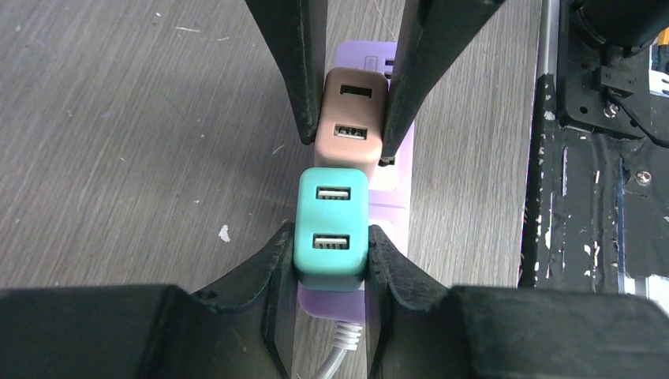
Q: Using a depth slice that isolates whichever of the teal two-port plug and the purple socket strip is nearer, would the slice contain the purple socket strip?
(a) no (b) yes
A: (a)
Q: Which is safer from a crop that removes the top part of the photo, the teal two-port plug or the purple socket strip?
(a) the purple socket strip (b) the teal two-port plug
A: (b)
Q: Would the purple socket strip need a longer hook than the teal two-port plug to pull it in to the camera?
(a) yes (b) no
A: (a)
